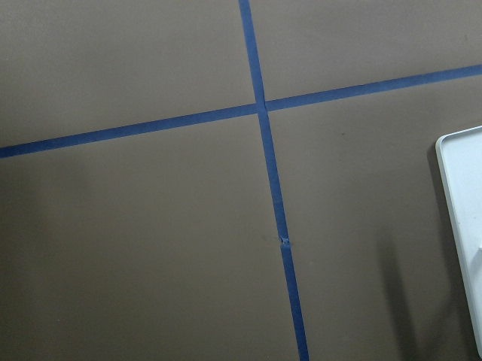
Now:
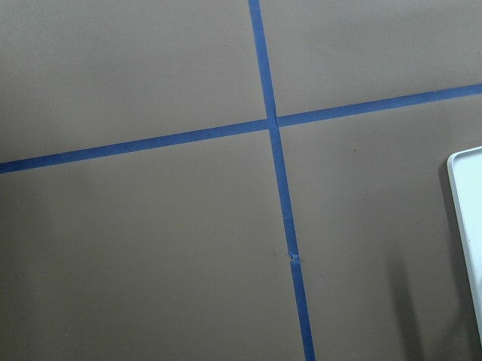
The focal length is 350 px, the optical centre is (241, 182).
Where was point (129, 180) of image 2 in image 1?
[119, 165]
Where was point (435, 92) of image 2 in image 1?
[423, 75]
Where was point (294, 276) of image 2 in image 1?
[284, 260]
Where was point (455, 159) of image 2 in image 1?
[443, 142]
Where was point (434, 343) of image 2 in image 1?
[425, 326]
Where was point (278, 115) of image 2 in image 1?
[266, 99]
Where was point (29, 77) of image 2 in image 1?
[21, 64]
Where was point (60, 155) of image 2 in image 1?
[51, 141]
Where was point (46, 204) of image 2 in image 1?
[37, 189]
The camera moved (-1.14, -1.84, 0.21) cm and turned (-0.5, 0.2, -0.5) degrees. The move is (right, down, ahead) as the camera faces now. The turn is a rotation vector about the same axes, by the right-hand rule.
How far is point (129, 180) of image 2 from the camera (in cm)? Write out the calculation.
Match in image 1: (119, 165)
Lens distortion: small
With the camera's turn undone = (119, 165) rotated by (0.5, -0.2, 0.5) degrees = (118, 161)
Disparity in y = 161 - 180 = -19 px
Pixels from centre = 161 - 182 = -21 px
Depth = (focal length * move down - pixels from centre * move ahead) / disparity = (350 * (-1.84) - (-21) * 0.21) / (-19) = (-644 - (-4.41)) / (-19) = -639.59 / (-19) = 33.7 cm
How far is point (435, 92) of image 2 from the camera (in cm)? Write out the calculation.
Match in image 1: (423, 75)
Lens distortion: small
With the camera's turn undone = (423, 75) rotated by (0.5, -0.2, 0.5) degrees = (423, 73)
Disparity in y = 73 - 92 = -19 px
Pixels from centre = 73 - 182 = -109 px
Depth = (focal length * move down - pixels from centre * move ahead) / disparity = (350 * (-1.84) - (-109) * 0.21) / (-19) = (-644 - (-22.89)) / (-19) = -621.11 / (-19) = 32.7 cm
